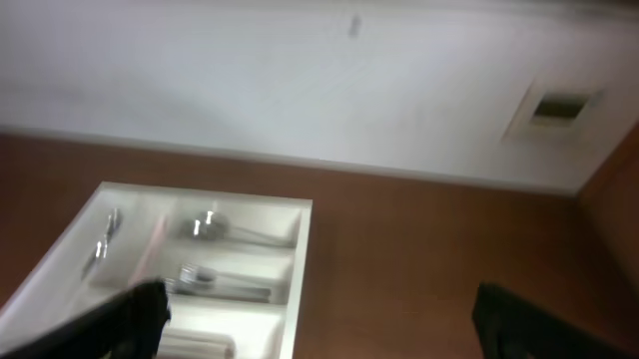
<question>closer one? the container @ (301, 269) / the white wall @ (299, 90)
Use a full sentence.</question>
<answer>Checking the container @ (301, 269) against the white wall @ (299, 90), the one with less depth is the container.</answer>
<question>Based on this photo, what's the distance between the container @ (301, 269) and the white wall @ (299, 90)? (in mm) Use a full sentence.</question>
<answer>Going straight from the container @ (301, 269) to the white wall @ (299, 90) covers 369 mm.</answer>
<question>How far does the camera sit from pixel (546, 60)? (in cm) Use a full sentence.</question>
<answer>In this image, the depth of pixel (546, 60) is roughly 58.3 cm.</answer>
